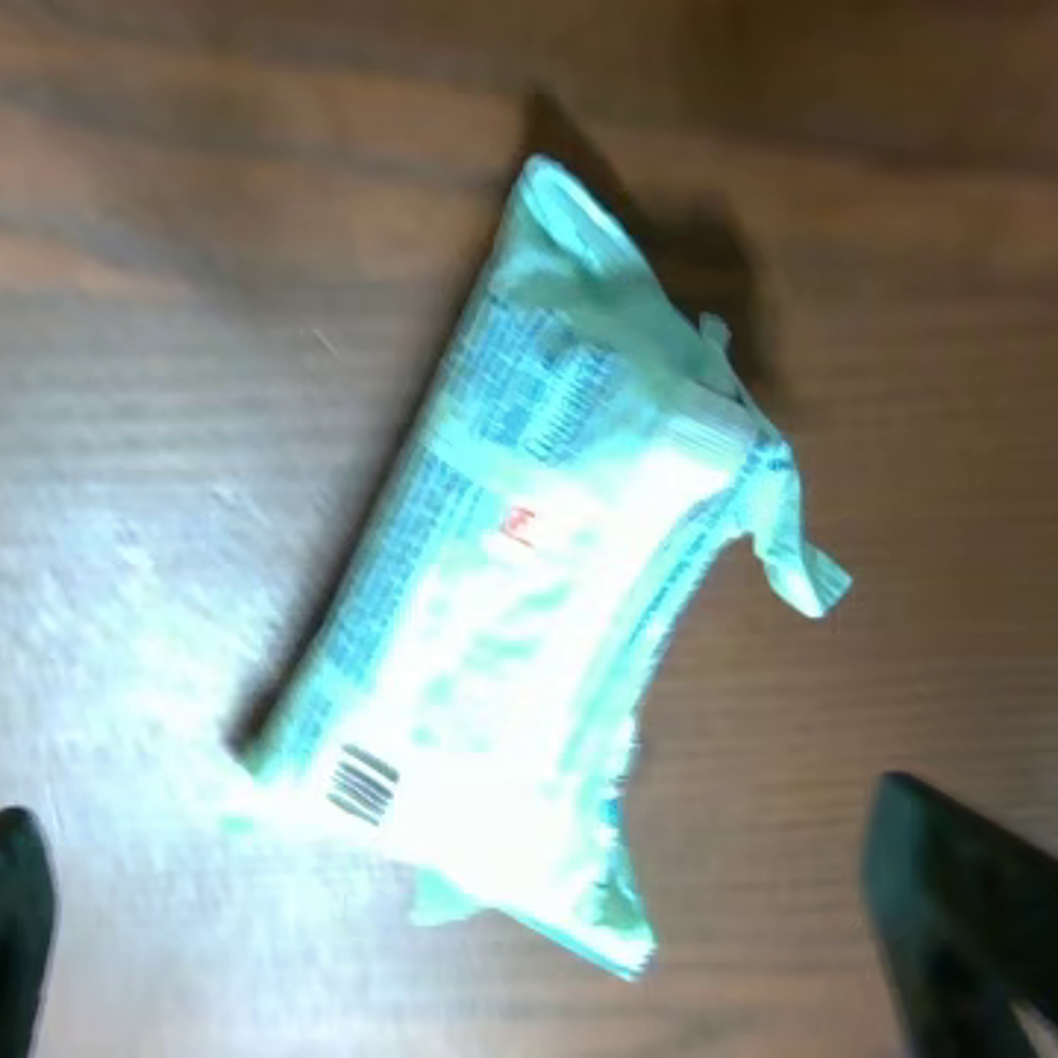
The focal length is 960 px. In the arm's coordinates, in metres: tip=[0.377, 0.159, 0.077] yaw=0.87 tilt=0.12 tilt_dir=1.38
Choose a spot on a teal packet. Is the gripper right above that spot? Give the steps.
Teal packet: pixel (595, 465)
Going straight down, the gripper lands at: (392, 592)
Error right in the image ≈ 0.029 m
Error up in the image ≈ 0.025 m
Image right, in the arm's axes = (cos(yaw), sin(yaw)) = (cos(0.87), sin(0.87)) = (0.645, 0.764)
Image up, in the arm's axes = (-sin(yaw), cos(yaw)) = (-0.764, 0.645)
Move = error right × image right + error up × image up = 0.029 × (0.645, 0.764) + 0.025 × (-0.764, 0.645) = (0.000, 0.038) m
Target = tip + move = (0.377, 0.159) + (0.000, 0.038) = (0.377, 0.197) m
Length of the move = √(0.000² + 0.038²) = 0.038 m
Lined up (within 0.02 m)? 0.038 ≥ 0.02, so no
